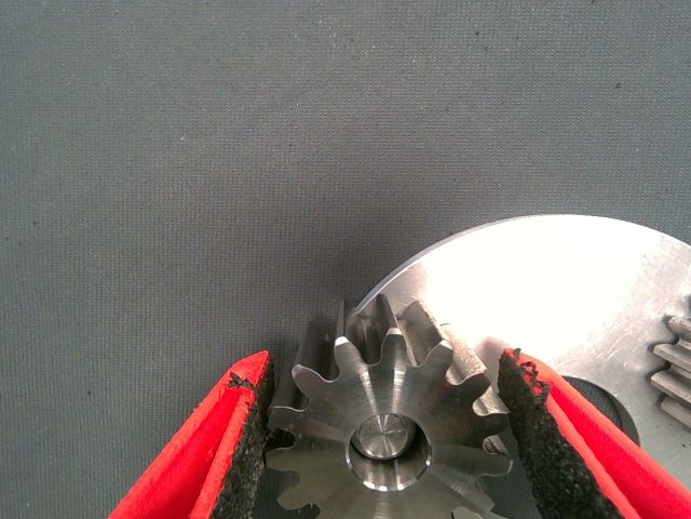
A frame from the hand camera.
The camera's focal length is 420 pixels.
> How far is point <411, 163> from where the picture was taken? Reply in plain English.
Looking through the camera, point <411, 163> is about 11.2 cm away.
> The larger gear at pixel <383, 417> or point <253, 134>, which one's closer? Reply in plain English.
Between point <253, 134> and the larger gear at pixel <383, 417>, the one more in the foreground is the larger gear at pixel <383, 417>.
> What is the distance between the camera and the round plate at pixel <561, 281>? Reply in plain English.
The image puts the round plate at pixel <561, 281> at a depth of 10.6 cm.
